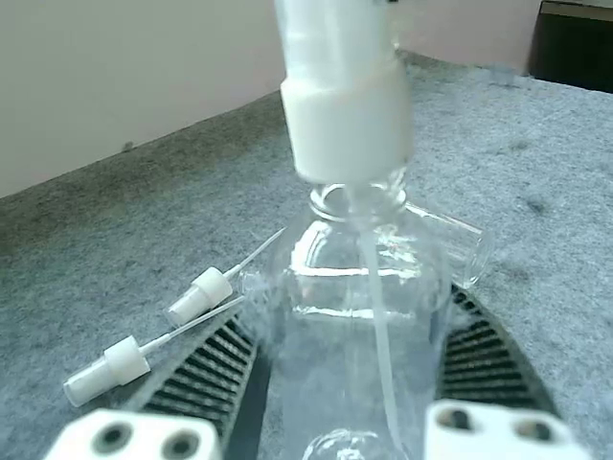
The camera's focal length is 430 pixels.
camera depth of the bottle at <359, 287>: 95 mm.
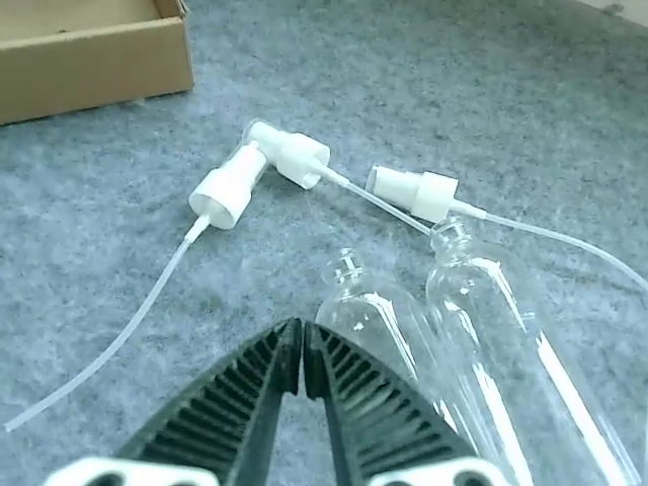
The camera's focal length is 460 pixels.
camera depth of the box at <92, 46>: 207 mm.
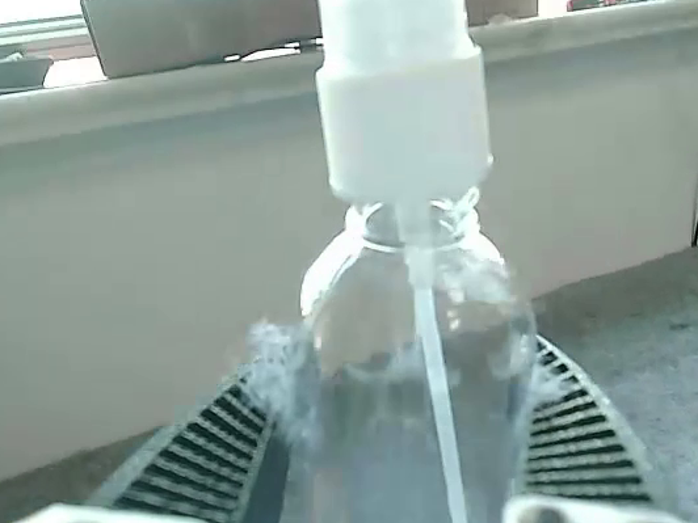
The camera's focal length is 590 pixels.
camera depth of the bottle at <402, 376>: 98 mm.
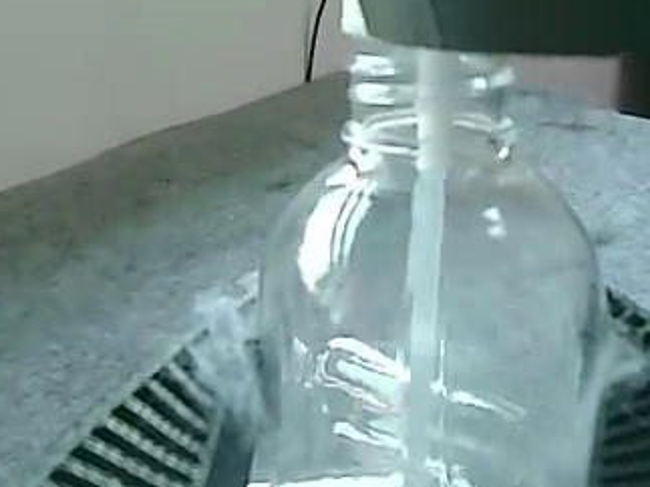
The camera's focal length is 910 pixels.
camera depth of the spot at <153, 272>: 470 mm.
